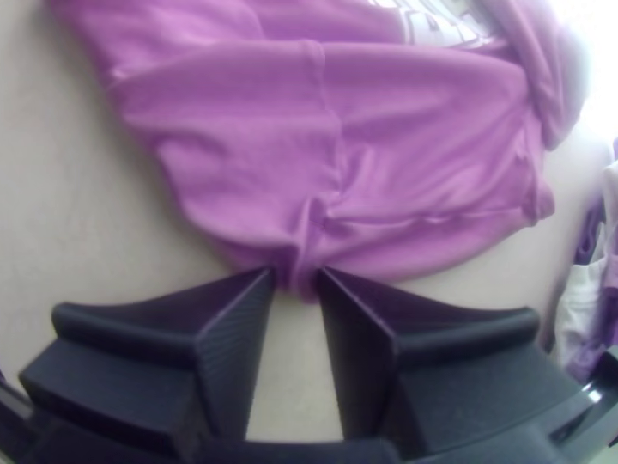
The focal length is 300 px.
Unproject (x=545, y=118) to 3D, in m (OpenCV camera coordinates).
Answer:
(0.164, -0.071, 0.142)

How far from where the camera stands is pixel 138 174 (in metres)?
0.105

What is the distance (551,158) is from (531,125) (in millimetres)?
49

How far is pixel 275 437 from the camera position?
0.416 feet

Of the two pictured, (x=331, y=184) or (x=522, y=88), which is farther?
(x=522, y=88)

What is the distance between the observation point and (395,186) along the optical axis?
4.77 inches

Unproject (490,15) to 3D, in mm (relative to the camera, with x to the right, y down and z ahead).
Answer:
(136, -150, 140)

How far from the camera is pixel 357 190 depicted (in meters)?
0.117

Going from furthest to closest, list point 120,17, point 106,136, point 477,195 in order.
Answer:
point 477,195
point 106,136
point 120,17

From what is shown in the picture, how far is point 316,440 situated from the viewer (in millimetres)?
132

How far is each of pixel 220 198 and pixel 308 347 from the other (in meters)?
0.076

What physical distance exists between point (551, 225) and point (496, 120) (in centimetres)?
10.5

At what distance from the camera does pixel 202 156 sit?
9.8 cm

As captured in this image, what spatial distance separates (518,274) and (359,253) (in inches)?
4.92

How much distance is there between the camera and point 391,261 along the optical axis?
126mm

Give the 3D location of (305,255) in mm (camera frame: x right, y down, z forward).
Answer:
(-1, 9, 111)

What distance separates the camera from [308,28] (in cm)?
10.1

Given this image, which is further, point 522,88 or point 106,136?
point 522,88

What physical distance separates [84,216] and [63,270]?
1.14 inches

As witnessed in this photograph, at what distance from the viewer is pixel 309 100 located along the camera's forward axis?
10.4cm

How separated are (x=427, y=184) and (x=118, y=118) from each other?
14.0 cm

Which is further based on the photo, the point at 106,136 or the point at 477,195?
the point at 477,195

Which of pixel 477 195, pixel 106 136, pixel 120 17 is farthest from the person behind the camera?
pixel 477 195
